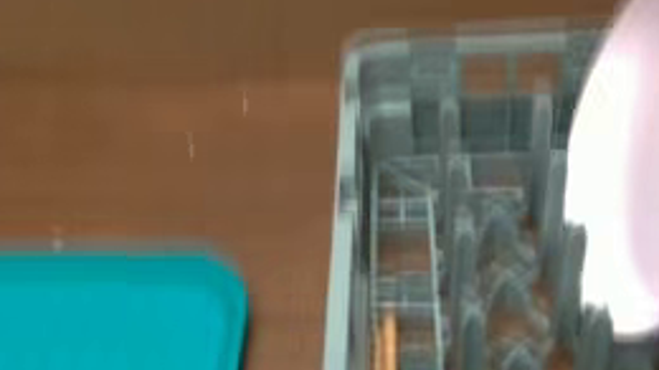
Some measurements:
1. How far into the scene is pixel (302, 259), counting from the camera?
About 52.0 cm
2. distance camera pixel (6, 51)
About 71.4 cm
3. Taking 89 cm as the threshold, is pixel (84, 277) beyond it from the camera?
No
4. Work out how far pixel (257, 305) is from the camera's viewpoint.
About 49.4 cm
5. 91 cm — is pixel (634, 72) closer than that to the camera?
Yes
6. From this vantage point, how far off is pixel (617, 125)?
About 45.1 cm
